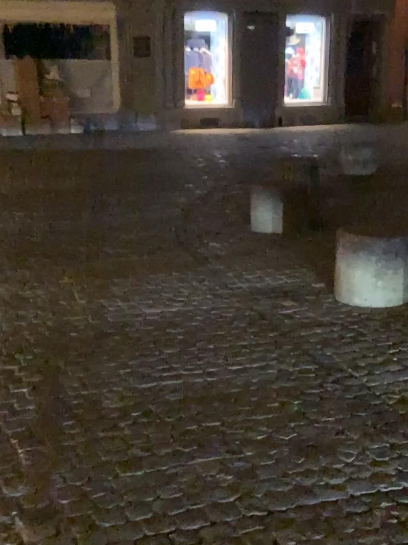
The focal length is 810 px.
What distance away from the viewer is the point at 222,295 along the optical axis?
4.99 metres

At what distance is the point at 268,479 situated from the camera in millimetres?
2776

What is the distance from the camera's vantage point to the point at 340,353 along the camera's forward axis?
4.02 meters

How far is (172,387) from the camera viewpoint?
3.57m

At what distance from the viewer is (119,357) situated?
12.9 ft

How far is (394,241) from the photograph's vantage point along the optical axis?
4939 millimetres

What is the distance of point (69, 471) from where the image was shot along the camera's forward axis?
282 cm

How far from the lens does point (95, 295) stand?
4.97 metres
